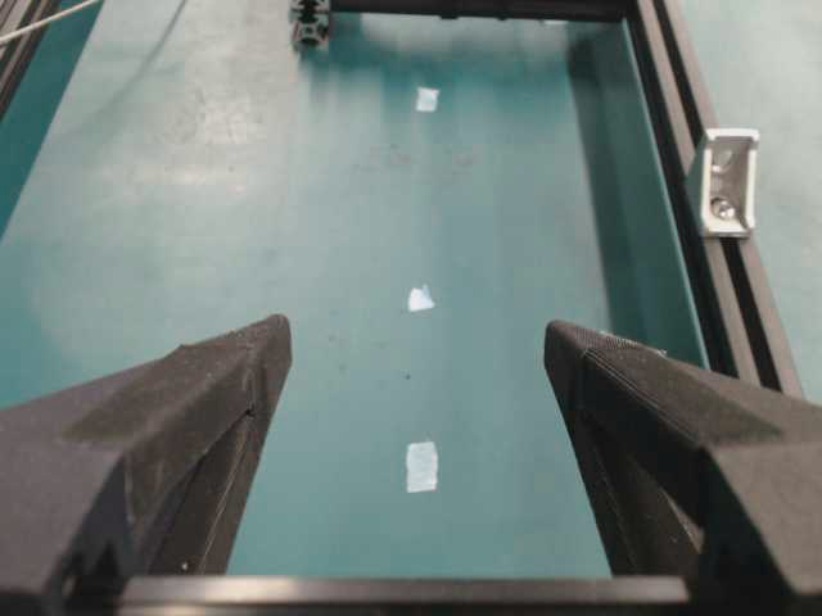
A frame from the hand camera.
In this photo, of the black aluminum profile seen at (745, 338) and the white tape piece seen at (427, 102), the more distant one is the white tape piece.
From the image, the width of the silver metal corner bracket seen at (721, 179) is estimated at 0.023 meters.
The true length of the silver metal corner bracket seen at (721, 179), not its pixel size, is 0.038 meters.
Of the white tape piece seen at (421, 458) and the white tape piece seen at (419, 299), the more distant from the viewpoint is the white tape piece seen at (419, 299).
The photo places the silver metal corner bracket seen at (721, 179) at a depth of 0.306 meters.
